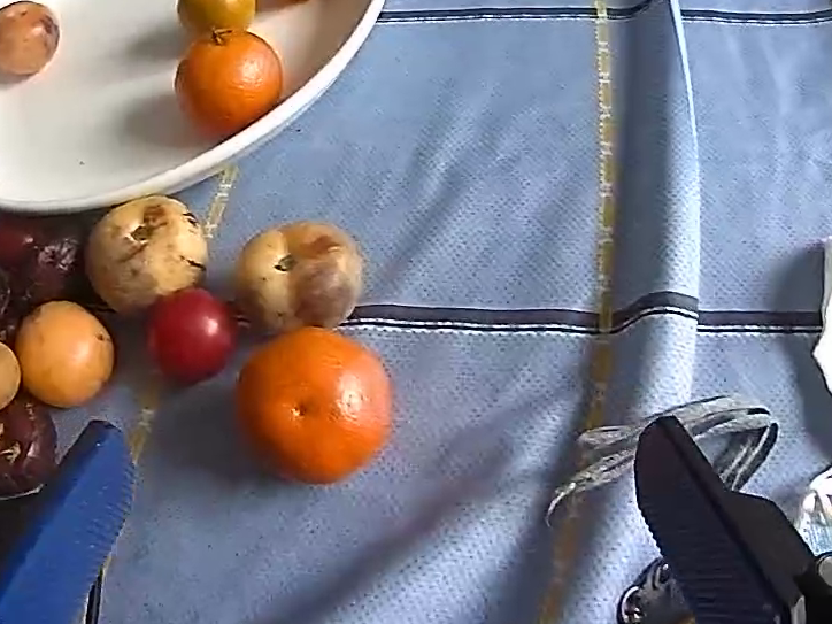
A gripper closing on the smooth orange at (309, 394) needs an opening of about 45 millimeters.
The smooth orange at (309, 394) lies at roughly 196 millimeters from the camera.
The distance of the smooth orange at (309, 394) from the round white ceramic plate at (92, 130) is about 198 millimeters.
